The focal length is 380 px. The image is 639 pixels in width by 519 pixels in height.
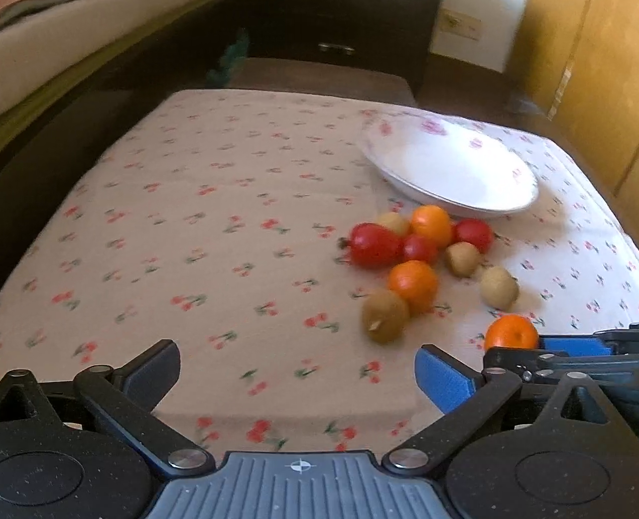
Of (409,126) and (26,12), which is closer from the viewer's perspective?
(26,12)

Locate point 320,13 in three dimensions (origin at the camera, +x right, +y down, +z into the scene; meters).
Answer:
(0.010, -0.688, 0.892)

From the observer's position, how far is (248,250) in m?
0.254

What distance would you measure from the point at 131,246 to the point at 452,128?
36.0cm

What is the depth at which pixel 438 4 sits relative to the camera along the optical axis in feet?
2.788

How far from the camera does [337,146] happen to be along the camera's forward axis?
38.4 cm

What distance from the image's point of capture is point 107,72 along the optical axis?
325mm

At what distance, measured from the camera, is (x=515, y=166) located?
35.5 cm

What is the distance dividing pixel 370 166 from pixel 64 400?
332mm

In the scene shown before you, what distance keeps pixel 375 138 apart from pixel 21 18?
36.4cm

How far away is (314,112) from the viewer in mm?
438

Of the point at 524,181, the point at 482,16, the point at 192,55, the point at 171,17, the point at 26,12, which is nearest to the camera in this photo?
the point at 26,12

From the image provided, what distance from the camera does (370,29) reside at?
0.923m

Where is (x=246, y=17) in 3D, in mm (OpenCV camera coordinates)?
(-200, -690, 896)

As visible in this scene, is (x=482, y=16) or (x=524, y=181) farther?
(x=482, y=16)

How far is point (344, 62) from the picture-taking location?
1.002m

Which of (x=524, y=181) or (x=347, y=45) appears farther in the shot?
(x=347, y=45)

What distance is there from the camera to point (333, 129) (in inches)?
16.27

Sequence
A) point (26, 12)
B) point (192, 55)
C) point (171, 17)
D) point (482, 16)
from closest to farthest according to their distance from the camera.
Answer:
point (26, 12)
point (171, 17)
point (192, 55)
point (482, 16)

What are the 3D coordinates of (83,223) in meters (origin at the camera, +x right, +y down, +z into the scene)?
(-0.177, -0.028, 0.243)

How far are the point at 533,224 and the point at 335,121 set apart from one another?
0.252 m

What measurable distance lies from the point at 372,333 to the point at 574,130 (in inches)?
43.44

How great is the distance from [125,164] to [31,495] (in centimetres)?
32.2
